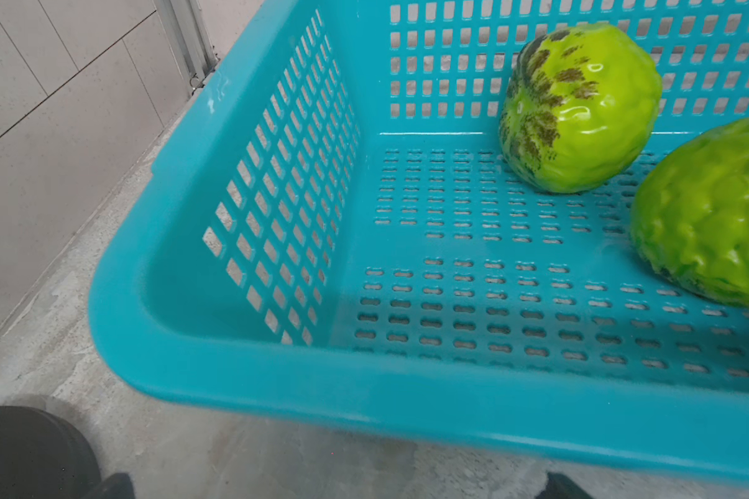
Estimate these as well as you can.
The lateral offset of the fruit near (586, 84) from the gripper fingertips is 4.4 inches to the right.
Moving straight along its axis, the tool tip reaches the level of the fruit near (586, 84) after 5.4 inches.
The estimated depth of the blue basket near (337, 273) from the camera is 8.3 inches.
